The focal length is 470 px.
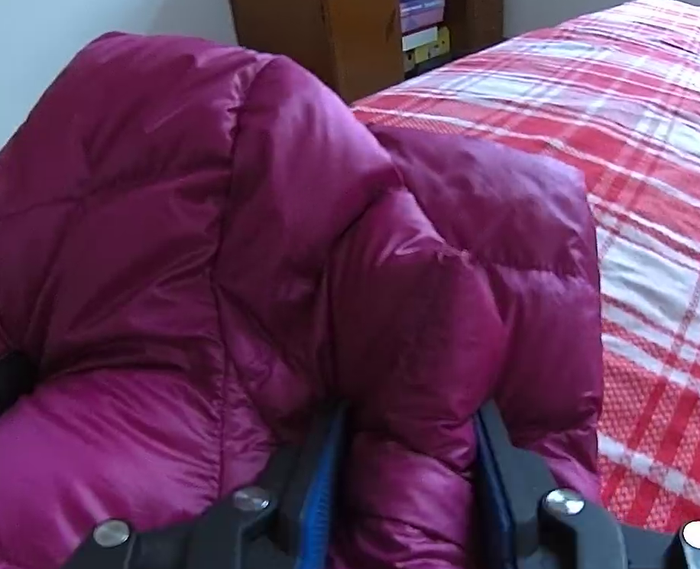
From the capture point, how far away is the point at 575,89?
0.342 m

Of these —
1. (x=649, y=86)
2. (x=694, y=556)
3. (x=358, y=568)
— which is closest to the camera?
(x=694, y=556)

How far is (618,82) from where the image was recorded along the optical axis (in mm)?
357

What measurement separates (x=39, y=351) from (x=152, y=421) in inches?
2.52

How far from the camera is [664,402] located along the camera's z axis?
14.2 cm

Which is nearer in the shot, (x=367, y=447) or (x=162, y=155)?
(x=367, y=447)

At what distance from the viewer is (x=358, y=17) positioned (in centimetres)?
139.8

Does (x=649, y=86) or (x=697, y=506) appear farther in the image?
(x=649, y=86)

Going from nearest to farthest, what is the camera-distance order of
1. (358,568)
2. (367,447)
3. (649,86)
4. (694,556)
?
(694,556), (358,568), (367,447), (649,86)

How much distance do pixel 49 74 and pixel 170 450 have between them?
170.7cm

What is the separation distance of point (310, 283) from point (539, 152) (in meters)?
0.199

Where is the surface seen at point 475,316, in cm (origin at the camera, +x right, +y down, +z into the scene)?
(3.0, 0.8, 11.2)

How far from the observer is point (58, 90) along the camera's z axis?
0.149m

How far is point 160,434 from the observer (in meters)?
0.123

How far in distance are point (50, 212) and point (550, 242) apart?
0.551 feet

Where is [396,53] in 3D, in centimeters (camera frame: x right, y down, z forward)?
(15.6, -85.6, 159.6)

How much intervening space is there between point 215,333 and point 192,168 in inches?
2.03

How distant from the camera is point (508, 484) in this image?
0.086 meters

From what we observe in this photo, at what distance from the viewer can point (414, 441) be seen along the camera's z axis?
0.104 meters

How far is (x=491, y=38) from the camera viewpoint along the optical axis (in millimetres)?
1985

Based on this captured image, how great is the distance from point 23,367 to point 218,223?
9.6 centimetres

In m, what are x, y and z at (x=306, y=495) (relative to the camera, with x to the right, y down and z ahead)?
(-0.009, 0.041, 0.087)

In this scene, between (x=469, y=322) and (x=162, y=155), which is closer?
(x=469, y=322)
